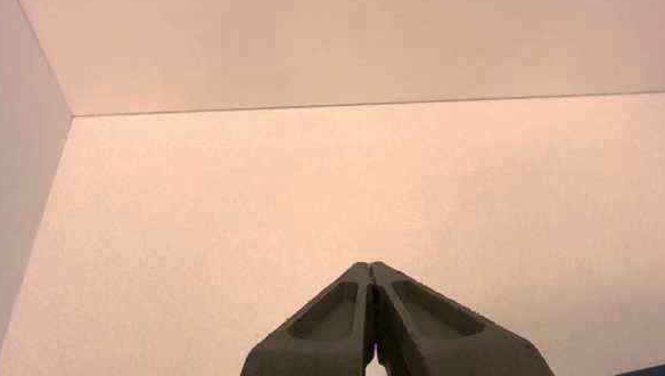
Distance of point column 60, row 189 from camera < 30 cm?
Nope

